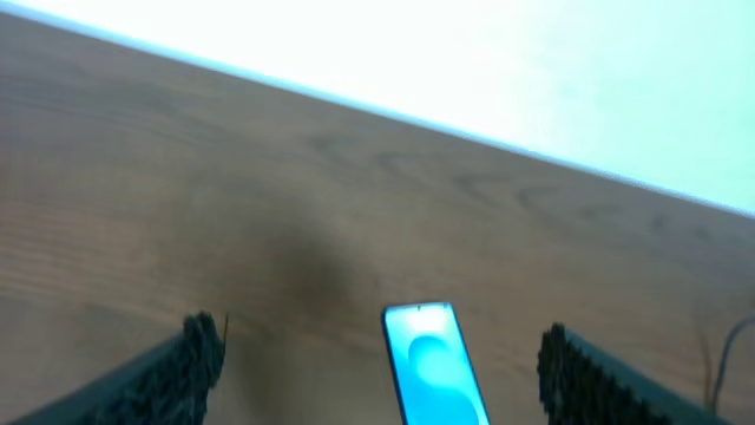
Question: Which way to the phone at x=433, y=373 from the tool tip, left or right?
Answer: right

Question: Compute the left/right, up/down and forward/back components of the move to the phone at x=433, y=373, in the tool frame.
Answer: 4.7 cm to the right, 20.1 cm down and 16.7 cm forward

